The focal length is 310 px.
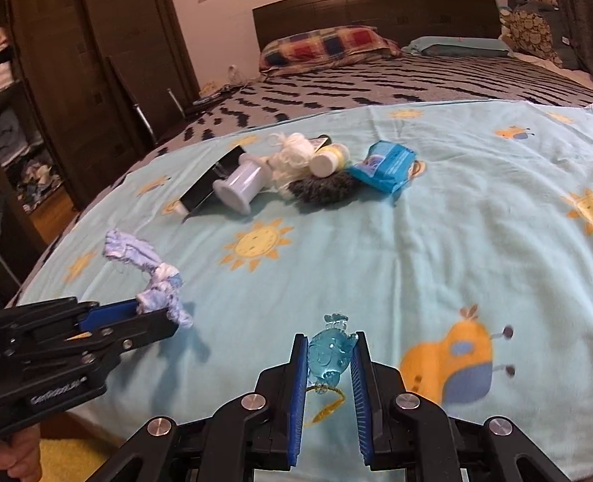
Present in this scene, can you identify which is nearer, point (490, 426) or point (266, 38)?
point (490, 426)

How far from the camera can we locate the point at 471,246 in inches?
6.83

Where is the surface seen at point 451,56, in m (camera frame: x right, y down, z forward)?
(0.722, -0.929, 1.162)

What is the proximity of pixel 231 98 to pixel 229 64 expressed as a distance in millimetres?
807

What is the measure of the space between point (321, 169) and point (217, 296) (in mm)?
144

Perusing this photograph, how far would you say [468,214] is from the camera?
0.660 ft

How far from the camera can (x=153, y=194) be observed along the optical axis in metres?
0.470

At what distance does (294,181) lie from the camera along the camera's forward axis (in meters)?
0.281

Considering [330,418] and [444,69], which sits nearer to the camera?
[330,418]

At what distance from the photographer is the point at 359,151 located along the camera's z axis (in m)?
0.360

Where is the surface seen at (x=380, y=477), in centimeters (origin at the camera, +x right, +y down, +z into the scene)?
(3.8, 11.3, 11.2)

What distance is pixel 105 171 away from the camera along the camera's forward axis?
1.285 metres

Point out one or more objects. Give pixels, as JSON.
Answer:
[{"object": "wardrobe", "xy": [77, 66]}]

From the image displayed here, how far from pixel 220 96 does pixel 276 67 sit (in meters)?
0.517

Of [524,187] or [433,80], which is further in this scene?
[433,80]

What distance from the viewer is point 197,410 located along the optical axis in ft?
0.497

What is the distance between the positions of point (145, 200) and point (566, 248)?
53.5 centimetres

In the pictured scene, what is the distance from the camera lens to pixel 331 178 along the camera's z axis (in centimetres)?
27.3
